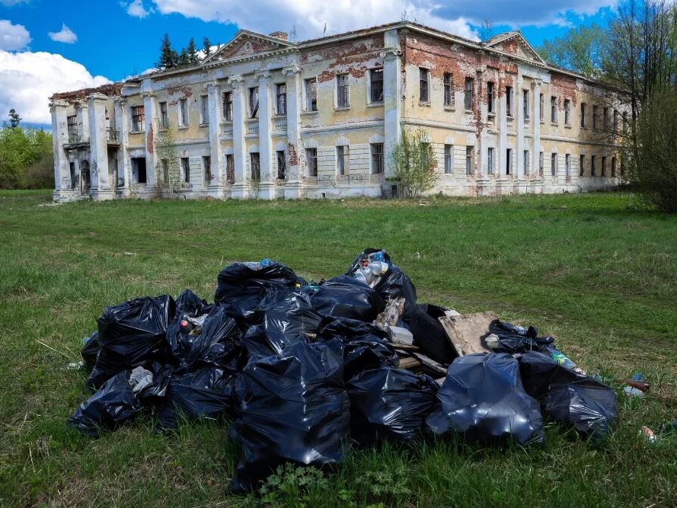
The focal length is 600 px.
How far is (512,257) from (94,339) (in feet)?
24.3

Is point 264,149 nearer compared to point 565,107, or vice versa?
point 264,149

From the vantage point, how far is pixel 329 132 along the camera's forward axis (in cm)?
3058

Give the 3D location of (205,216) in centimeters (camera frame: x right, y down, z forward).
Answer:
(-469, -132, 2124)

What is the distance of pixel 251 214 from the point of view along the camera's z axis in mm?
21385

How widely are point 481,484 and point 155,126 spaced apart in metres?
39.0

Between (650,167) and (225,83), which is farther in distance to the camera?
(225,83)

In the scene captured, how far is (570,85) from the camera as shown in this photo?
4013cm

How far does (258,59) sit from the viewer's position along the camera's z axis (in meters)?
32.5

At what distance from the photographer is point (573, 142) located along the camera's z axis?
41025mm

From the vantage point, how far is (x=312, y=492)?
113 inches

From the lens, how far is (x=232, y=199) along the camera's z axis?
33.8m

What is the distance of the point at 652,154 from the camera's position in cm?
1602

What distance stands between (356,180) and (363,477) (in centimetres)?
2737

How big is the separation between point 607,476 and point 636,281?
610 cm

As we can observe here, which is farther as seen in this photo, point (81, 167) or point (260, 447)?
point (81, 167)

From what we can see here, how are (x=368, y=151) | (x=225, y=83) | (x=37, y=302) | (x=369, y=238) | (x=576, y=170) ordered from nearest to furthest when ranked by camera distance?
(x=37, y=302)
(x=369, y=238)
(x=368, y=151)
(x=225, y=83)
(x=576, y=170)

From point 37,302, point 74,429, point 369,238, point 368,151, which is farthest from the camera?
point 368,151

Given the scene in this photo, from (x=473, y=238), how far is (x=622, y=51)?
31.3 meters

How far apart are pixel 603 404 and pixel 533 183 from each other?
35.0 m

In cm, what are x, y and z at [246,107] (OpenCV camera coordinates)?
(-517, -826, 3377)

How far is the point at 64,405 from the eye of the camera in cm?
427

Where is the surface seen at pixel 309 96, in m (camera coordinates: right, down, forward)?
(-1.50, -8.22, 31.27)
